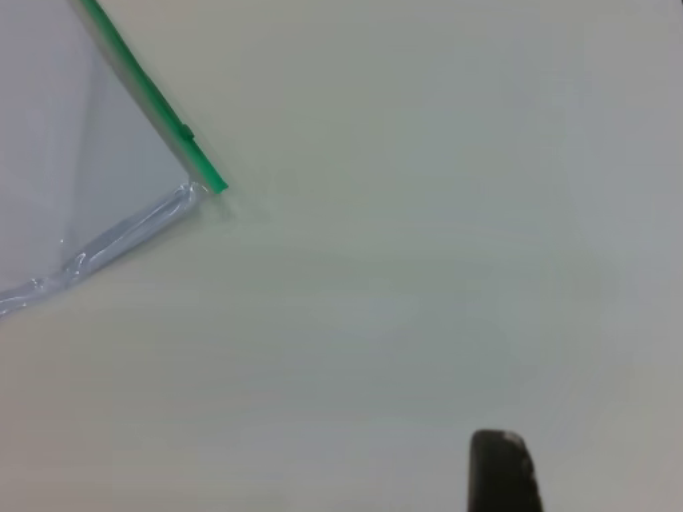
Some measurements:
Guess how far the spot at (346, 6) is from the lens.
around 67.3 cm
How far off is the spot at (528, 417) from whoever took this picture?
around 48.1 cm
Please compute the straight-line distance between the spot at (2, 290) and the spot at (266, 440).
around 19.9 cm
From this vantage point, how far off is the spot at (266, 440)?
around 47.3 cm
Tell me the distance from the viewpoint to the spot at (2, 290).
around 52.6 cm
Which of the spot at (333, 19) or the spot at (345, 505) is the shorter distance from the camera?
the spot at (345, 505)
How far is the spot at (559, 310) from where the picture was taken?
around 52.0 cm
